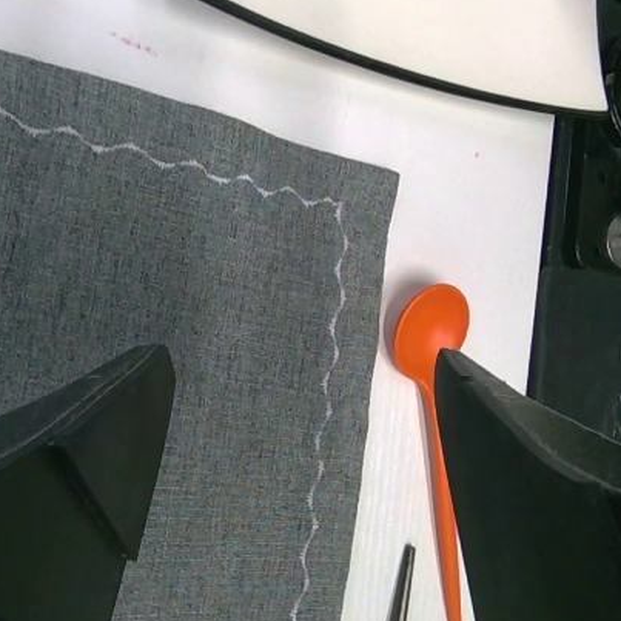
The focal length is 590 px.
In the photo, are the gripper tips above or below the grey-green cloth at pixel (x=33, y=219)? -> Below
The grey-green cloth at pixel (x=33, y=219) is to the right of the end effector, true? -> Nope
